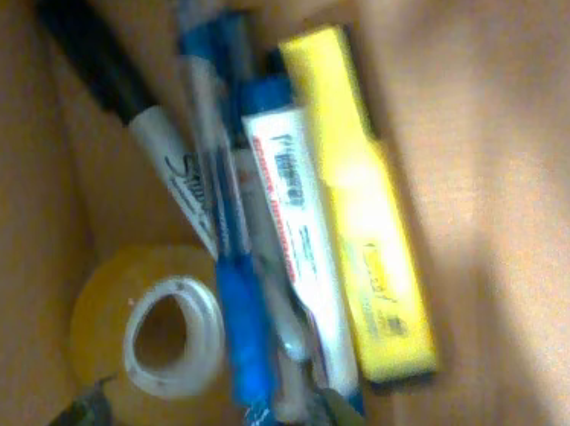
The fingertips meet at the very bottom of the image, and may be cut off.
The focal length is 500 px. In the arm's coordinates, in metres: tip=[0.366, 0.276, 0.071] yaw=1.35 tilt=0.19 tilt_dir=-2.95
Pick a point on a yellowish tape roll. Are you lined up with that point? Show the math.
Yellowish tape roll: at (148, 336)
Going straight down, the gripper lands at: (225, 306)
Error right in the picture ≈ -0.024 m
Error up in the picture ≈ -0.012 m
Picture right, in the arm's axes = (cos(yaw), sin(yaw)) = (cos(1.35), sin(1.35)) = (0.219, 0.976)
Picture up, in the arm's axes = (-sin(yaw), cos(yaw)) = (-0.976, 0.219)
Move = error right * picture right + error up * picture up = -0.024 * (0.219, 0.976) + (-0.012) * (-0.976, 0.219) = (0.006, -0.026) m
Target = tip + move = (0.366, 0.276) + (0.006, -0.026) = (0.372, 0.250) m
Distance to move = sqrt(0.006^2 + (-0.026)^2) = 0.027 m
Lined up (within 0.02 m)? 0.027 >= 0.02, so no
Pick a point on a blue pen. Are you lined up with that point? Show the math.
Blue pen: at (240, 292)
Going straight down, the gripper lands at: (225, 306)
Error right in the picture ≈ 0.004 m
Error up in the picture ≈ 0.004 m
Picture right, in the arm's axes = (cos(yaw), sin(yaw)) = (cos(1.35), sin(1.35)) = (0.219, 0.976)
Picture up, in the arm's axes = (-sin(yaw), cos(yaw)) = (-0.976, 0.219)
Move = error right * picture right + error up * picture up = 0.004 * (0.219, 0.976) + 0.004 * (-0.976, 0.219) = (-0.003, 0.005) m
Target = tip + move = (0.366, 0.276) + (-0.003, 0.005) = (0.363, 0.281) m
Distance to move = sqrt((-0.003)^2 + 0.005^2) = 0.006 m
Lined up (within 0.02 m)? 0.006 < 0.02, so yes
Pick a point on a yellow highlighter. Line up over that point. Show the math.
Yellow highlighter: at (369, 247)
Going straight down, the gripper lands at: (225, 306)
Error right in the picture ≈ 0.043 m
Error up in the picture ≈ 0.015 m
Picture right, in the arm's axes = (cos(yaw), sin(yaw)) = (cos(1.35), sin(1.35)) = (0.219, 0.976)
Picture up, in the arm's axes = (-sin(yaw), cos(yaw)) = (-0.976, 0.219)
Move = error right * picture right + error up * picture up = 0.043 * (0.219, 0.976) + 0.015 * (-0.976, 0.219) = (-0.005, 0.045) m
Target = tip + move = (0.366, 0.276) + (-0.005, 0.045) = (0.361, 0.321) m
Distance to move = sqrt((-0.005)^2 + 0.045^2) = 0.045 m
Lined up before the move (within 0.02 m)? 0.045 >= 0.02, so no
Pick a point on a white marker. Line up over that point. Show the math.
White marker: at (293, 218)
Going straight down, the gripper lands at: (225, 306)
Error right in the picture ≈ 0.019 m
Error up in the picture ≈ 0.026 m
Picture right, in the arm's axes = (cos(yaw), sin(yaw)) = (cos(1.35), sin(1.35)) = (0.219, 0.976)
Picture up, in the arm's axes = (-sin(yaw), cos(yaw)) = (-0.976, 0.219)
Move = error right * picture right + error up * picture up = 0.019 * (0.219, 0.976) + 0.026 * (-0.976, 0.219) = (-0.021, 0.024) m
Target = tip + move = (0.366, 0.276) + (-0.021, 0.024) = (0.345, 0.300) m
Distance to move = sqrt((-0.021)^2 + 0.024^2) = 0.032 m
Lined up before the move (within 0.02 m)? 0.032 >= 0.02, so no
